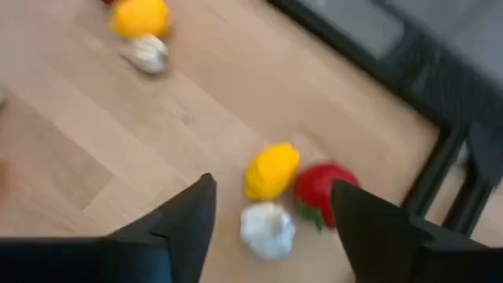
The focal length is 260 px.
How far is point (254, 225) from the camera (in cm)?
24.9
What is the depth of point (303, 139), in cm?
30.8
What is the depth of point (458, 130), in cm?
31.1
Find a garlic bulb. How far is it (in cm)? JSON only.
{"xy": [267, 229], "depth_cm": 23.9}
